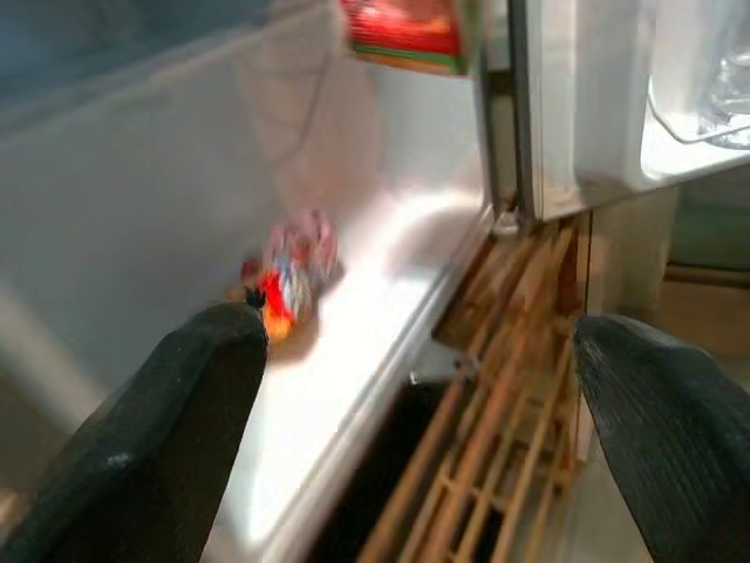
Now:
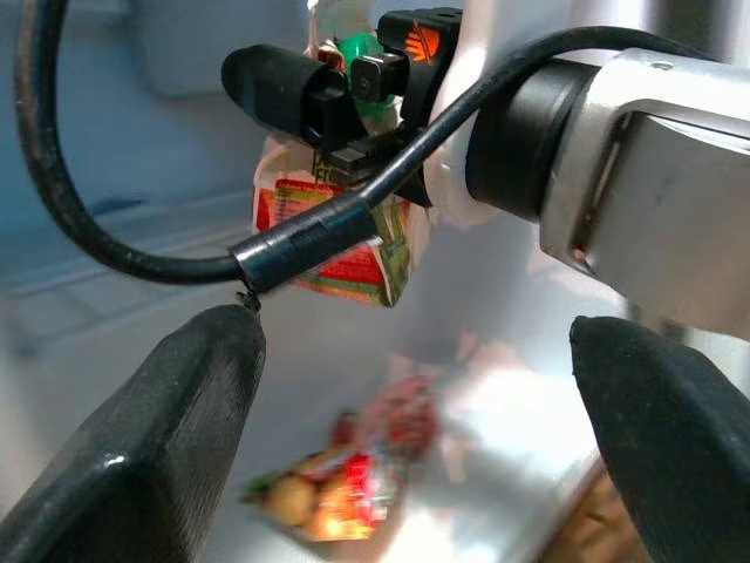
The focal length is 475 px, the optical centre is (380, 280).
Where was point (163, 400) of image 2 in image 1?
on the gripper
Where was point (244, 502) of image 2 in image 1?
hidden
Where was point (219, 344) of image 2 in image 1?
on the gripper
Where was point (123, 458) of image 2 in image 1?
on the gripper
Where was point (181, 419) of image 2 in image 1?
on the gripper
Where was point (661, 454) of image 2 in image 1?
on the gripper
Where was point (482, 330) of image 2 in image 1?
[363, 161]
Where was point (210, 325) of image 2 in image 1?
on the gripper
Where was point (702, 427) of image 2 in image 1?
on the gripper
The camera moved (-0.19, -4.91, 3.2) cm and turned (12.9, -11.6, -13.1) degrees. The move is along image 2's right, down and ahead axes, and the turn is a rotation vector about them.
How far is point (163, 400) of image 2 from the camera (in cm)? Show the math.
In image 1: it moves with the camera, so can't triangulate
Depth ≈ 6.2 cm
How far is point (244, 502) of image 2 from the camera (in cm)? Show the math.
In image 1: hidden, so can't triangulate
Depth ≈ 30.8 cm
